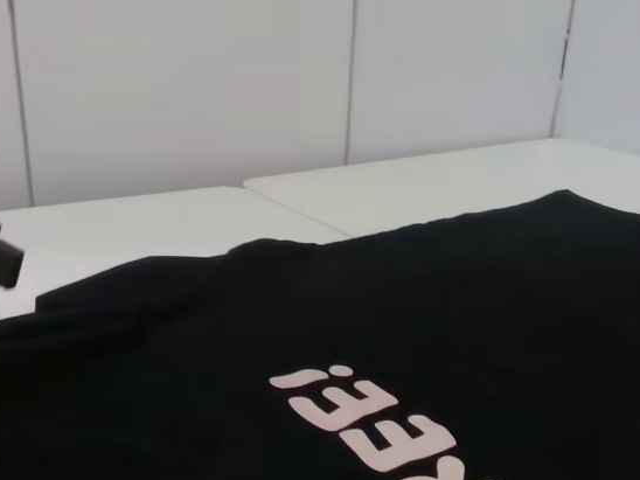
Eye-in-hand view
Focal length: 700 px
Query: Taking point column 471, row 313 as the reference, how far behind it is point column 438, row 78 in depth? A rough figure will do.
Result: 20in.
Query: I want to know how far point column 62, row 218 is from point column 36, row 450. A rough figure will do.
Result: roughly 15in
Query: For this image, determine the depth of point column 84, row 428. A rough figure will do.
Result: Around 13in.
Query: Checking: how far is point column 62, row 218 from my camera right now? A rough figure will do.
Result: 26in, roughly.
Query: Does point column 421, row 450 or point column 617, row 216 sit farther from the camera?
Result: Point column 617, row 216 is the farther one.
